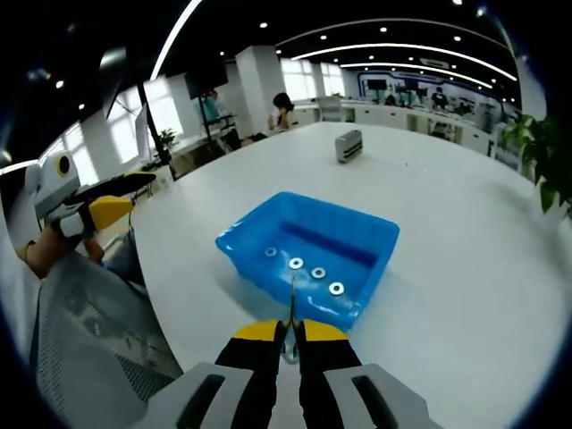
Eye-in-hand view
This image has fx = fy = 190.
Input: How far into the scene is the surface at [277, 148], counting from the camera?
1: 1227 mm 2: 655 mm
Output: 2: 655 mm
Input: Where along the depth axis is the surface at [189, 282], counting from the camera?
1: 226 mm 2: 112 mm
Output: 1: 226 mm
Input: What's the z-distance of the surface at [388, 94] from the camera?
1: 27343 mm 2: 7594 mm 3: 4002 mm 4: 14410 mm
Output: 3: 4002 mm
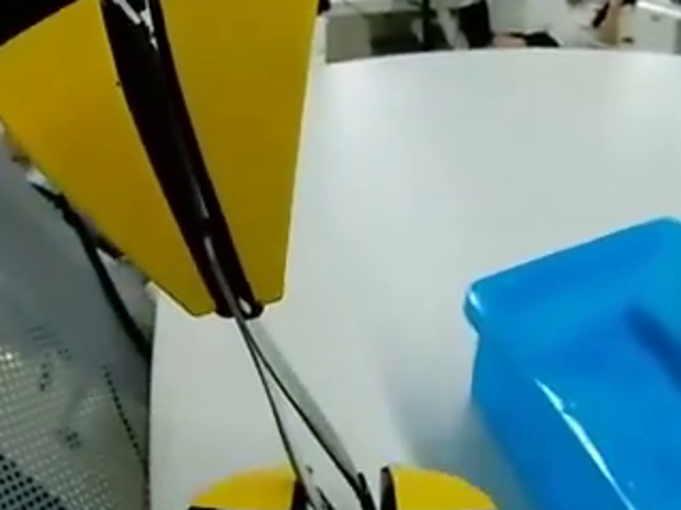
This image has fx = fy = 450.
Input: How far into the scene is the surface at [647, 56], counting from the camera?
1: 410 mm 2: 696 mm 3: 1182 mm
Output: 2: 696 mm
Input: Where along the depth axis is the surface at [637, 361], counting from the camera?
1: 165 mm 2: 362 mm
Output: 1: 165 mm
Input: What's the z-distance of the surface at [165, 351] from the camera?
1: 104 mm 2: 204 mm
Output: 2: 204 mm
